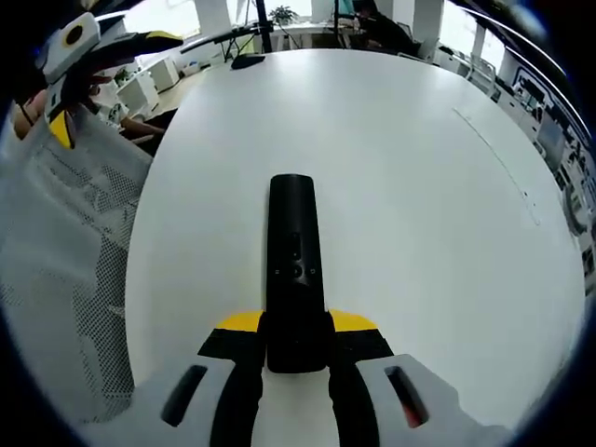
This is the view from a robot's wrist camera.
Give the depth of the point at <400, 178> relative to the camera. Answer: 17.9 centimetres or so.
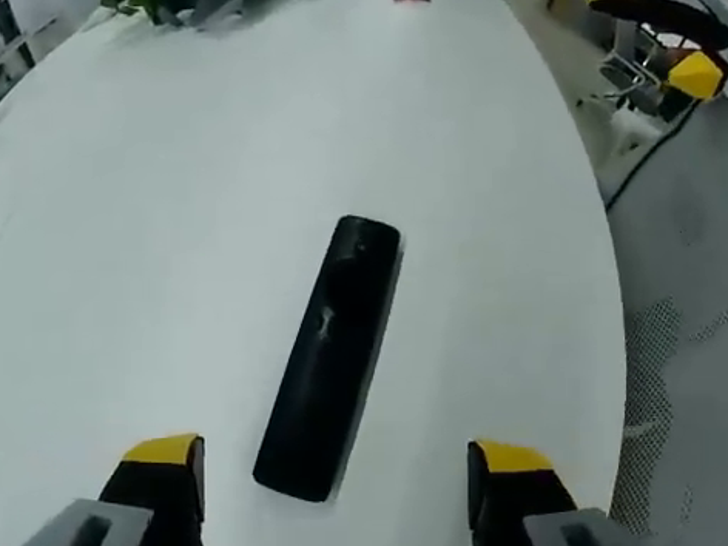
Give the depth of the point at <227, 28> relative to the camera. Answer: 33.2 centimetres or so.
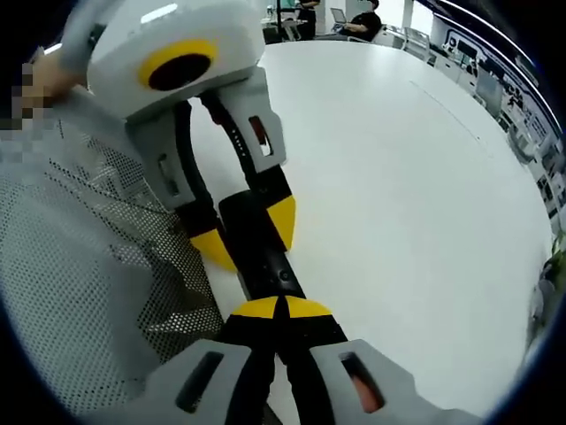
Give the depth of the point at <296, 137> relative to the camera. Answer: 21.5 centimetres or so.
